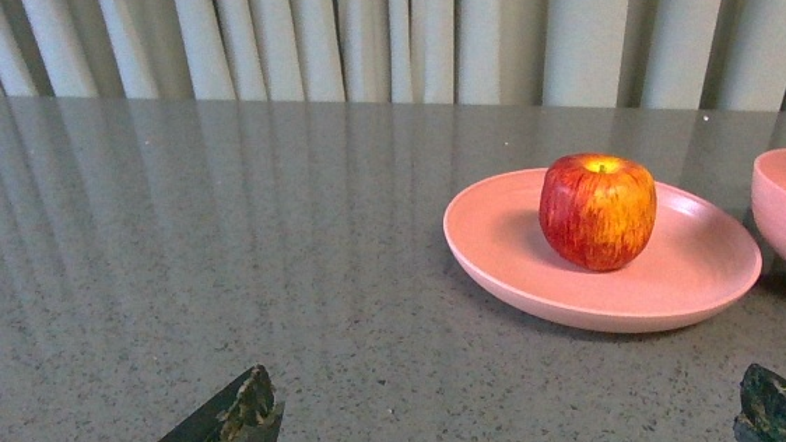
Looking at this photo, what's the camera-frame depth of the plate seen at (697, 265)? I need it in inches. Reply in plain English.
The estimated depth of the plate seen at (697, 265) from the camera is 13.9 in.
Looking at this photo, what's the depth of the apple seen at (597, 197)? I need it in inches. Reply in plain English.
The estimated depth of the apple seen at (597, 197) from the camera is 12.4 in.
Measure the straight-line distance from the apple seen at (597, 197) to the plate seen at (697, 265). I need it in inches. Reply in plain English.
The distance of the apple seen at (597, 197) from the plate seen at (697, 265) is about 3.6 in.
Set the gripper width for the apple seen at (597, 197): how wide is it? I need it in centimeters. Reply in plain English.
The true width of the apple seen at (597, 197) is 6.8 cm.
